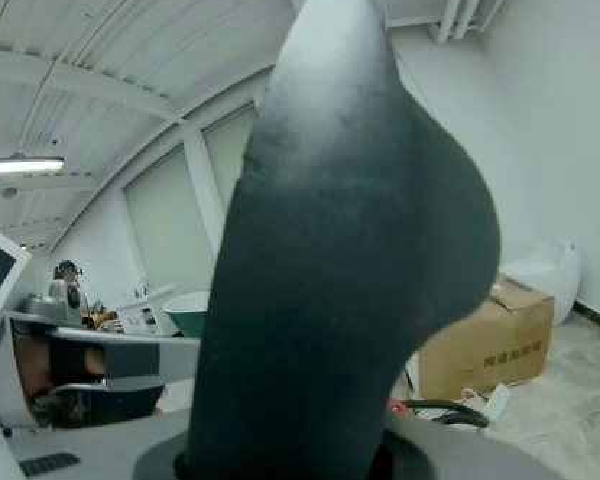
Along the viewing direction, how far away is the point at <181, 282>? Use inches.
108.9
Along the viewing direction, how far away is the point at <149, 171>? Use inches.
108.4
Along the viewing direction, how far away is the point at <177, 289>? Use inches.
106.9
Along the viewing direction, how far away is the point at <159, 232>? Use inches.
110.3
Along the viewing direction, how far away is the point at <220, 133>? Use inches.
96.5
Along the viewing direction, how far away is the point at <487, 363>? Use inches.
29.4
